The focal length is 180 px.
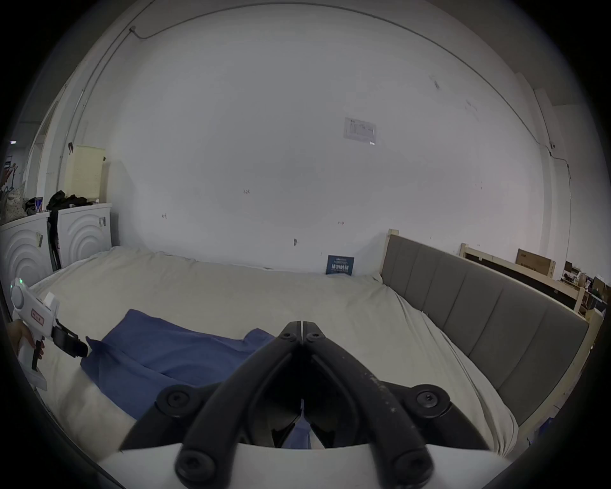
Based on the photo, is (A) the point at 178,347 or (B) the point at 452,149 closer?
(A) the point at 178,347

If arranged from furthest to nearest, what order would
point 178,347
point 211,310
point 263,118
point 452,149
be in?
point 452,149 > point 263,118 > point 211,310 > point 178,347

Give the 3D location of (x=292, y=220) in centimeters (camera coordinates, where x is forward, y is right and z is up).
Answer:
(110.4, -8.0, 15.1)

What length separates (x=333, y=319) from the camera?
2.025 ft

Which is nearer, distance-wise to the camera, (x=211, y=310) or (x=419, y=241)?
(x=211, y=310)

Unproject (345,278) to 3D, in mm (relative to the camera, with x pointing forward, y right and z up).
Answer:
(1067, 239, -200)

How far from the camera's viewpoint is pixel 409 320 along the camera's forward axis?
58.7cm

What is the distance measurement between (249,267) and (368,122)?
1228mm

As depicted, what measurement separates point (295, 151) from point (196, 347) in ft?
3.578

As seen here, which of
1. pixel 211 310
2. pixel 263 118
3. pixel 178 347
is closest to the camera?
pixel 178 347

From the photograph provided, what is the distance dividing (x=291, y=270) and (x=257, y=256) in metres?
0.237

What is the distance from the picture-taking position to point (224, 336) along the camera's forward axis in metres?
0.453

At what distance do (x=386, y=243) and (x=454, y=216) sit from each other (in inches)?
28.96

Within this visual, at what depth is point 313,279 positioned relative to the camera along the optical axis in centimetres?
101.2

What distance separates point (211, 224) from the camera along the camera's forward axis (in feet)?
3.553

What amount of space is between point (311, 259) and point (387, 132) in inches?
40.35

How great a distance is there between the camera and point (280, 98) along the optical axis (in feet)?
3.053

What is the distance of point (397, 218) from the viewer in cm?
112.8

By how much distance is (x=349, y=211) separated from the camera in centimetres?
110.7

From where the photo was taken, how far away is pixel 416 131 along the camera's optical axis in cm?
100.0

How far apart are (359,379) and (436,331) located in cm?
65.9

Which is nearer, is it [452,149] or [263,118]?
[263,118]

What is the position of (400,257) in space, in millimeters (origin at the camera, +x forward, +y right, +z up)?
(893, 512, -67)
